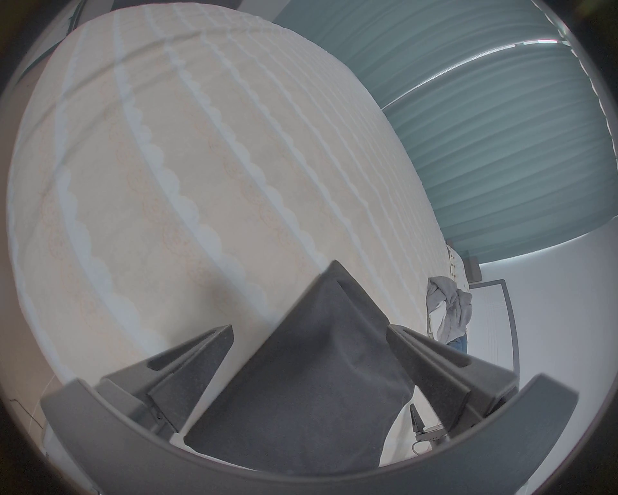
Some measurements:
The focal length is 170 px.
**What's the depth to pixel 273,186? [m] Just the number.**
0.164

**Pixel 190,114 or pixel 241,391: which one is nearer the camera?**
pixel 241,391

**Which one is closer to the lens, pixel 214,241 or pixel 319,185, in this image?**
pixel 214,241

